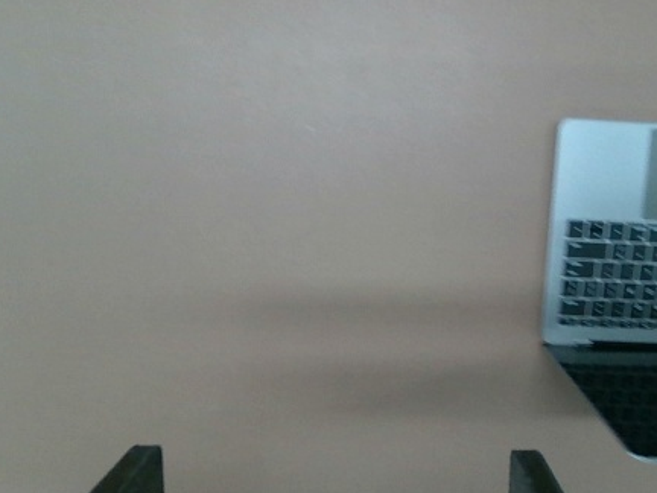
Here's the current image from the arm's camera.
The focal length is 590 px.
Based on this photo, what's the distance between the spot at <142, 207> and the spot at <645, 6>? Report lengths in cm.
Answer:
49.4 centimeters
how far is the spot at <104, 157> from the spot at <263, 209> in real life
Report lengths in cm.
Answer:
15.2 centimeters
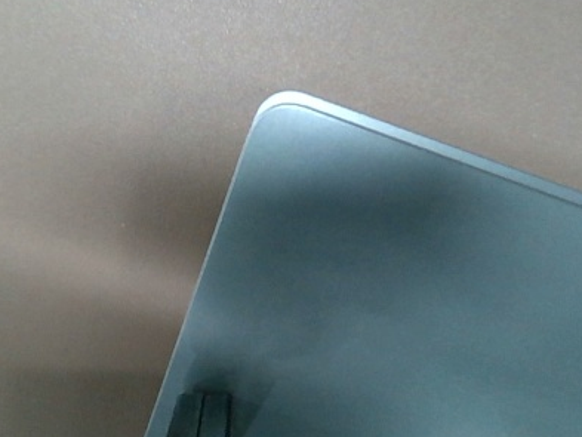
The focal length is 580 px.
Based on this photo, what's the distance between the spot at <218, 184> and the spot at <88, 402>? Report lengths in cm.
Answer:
8.6 centimeters
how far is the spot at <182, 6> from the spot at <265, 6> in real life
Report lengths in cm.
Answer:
2.4 centimeters
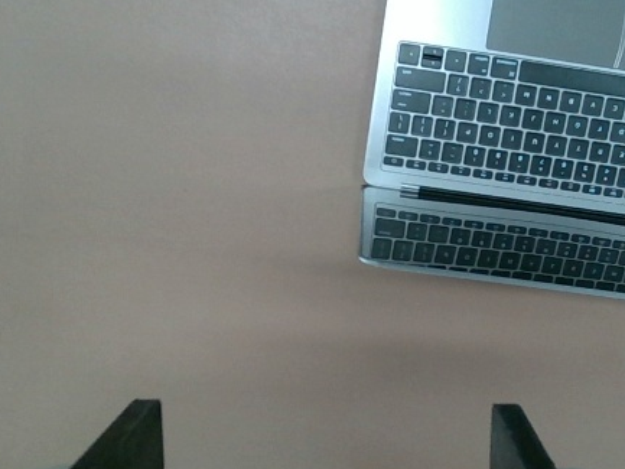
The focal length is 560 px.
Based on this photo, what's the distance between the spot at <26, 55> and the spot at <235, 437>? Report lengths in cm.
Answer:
37.5 centimeters
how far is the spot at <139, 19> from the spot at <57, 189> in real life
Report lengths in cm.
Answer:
16.0 centimeters
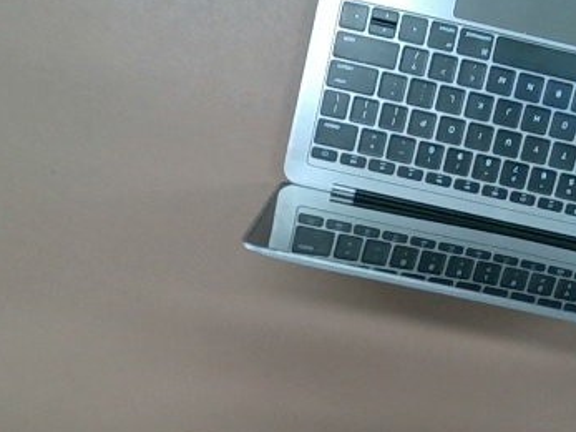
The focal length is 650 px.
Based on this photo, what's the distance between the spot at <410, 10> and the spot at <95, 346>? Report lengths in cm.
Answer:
30.2 centimeters
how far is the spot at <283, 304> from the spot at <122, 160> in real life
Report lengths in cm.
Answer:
14.2 centimeters
